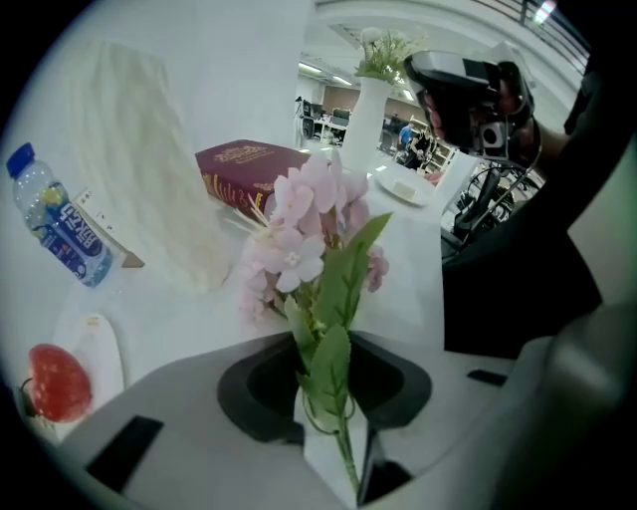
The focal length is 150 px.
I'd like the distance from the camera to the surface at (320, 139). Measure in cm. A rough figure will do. The depth is 425cm.
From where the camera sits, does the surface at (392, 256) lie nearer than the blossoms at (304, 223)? No.
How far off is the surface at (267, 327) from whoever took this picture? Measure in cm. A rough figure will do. I'd estimate 12cm.
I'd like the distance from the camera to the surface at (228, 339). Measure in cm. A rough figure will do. The surface at (228, 339) sits about 11cm away.
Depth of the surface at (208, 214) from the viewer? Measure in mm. It's 99mm away.
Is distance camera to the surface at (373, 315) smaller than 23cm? Yes.
